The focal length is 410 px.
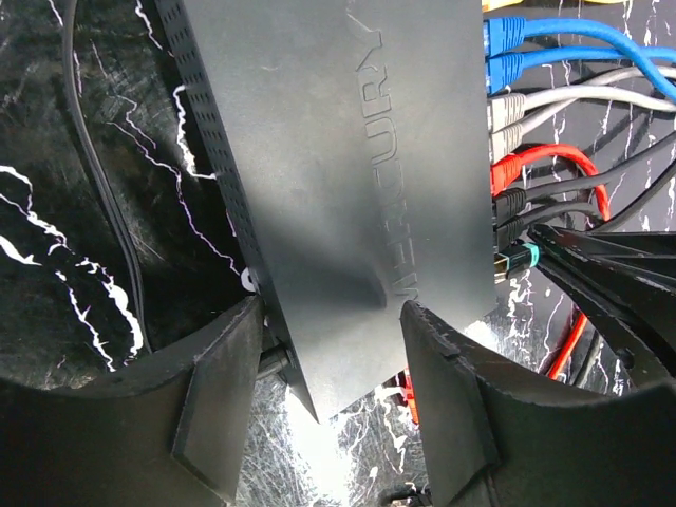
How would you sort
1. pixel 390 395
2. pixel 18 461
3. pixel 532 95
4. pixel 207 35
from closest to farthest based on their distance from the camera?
pixel 18 461, pixel 207 35, pixel 532 95, pixel 390 395

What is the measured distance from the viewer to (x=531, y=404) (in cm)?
5.7

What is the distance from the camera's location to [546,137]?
21.9 centimetres

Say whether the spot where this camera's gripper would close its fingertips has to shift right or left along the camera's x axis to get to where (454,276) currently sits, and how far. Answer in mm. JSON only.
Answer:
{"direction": "right", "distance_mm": 49}

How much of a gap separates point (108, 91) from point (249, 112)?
0.040m

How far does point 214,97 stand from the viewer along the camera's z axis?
10.2 centimetres

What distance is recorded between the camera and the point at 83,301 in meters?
0.122

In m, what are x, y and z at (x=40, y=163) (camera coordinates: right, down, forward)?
(-0.078, -0.025, 0.107)

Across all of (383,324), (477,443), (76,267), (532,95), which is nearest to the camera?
(477,443)

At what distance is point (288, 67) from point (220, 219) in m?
0.054

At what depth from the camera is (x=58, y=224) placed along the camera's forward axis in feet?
0.370

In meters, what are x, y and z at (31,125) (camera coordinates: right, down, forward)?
(-0.079, -0.034, 0.104)

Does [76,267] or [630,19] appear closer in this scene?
[76,267]

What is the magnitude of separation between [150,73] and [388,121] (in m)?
0.071

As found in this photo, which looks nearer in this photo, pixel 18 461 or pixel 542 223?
pixel 18 461

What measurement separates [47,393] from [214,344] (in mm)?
55

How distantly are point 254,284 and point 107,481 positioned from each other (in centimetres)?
9.4

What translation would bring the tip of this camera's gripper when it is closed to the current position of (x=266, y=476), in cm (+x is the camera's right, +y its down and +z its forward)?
(-3.0, 7.8, 3.2)

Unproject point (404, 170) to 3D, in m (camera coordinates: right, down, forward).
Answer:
(0.022, -0.029, 0.140)

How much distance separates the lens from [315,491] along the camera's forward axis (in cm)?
20.1

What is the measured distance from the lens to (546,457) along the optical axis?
0.178 ft

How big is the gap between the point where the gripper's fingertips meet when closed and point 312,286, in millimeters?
19

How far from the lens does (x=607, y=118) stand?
0.246m

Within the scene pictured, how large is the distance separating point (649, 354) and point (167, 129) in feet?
0.638

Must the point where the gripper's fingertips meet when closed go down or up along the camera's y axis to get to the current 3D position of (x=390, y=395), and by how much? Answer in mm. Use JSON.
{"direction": "down", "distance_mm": 51}

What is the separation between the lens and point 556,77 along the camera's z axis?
0.208m

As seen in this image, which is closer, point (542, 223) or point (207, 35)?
point (207, 35)
